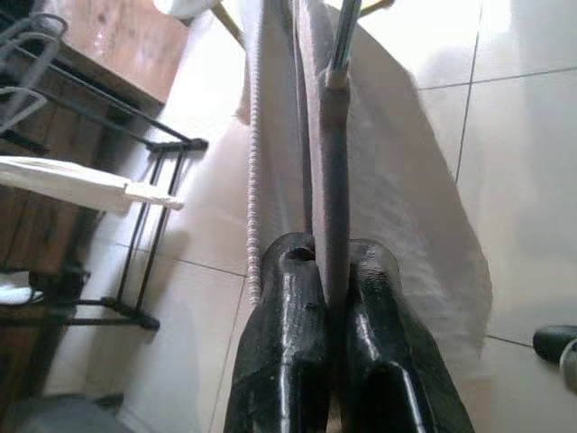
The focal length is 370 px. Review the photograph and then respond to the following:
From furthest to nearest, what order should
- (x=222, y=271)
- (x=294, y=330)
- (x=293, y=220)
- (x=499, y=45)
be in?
(x=222, y=271), (x=499, y=45), (x=293, y=220), (x=294, y=330)

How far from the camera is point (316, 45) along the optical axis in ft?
0.258

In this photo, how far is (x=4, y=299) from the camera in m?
0.891

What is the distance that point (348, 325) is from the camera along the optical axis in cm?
6.5

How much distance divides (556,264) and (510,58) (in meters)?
0.478

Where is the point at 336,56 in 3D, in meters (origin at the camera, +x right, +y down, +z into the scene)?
(0.008, -0.028, 0.063)

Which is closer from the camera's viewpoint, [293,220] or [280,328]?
[280,328]

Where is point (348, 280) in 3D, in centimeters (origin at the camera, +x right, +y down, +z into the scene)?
(1.1, 1.2, 7.0)

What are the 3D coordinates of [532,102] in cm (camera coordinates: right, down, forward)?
(52.3, -24.9, 78.0)

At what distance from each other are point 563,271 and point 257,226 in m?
0.779

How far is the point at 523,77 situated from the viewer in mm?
802

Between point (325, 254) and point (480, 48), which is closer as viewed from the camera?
point (325, 254)

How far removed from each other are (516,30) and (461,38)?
118mm

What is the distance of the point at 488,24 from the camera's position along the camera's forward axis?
2.870 feet

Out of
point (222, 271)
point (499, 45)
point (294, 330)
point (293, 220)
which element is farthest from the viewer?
point (222, 271)

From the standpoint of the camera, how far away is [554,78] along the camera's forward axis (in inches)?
30.25

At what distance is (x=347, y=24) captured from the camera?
0.063 m

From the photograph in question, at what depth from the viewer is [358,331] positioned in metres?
0.062

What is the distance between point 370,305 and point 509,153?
0.863 metres

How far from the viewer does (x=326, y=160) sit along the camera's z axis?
0.065m

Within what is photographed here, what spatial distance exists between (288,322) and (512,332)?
2.574 feet

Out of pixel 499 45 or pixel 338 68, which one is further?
pixel 499 45

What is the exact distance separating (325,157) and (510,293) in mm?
790
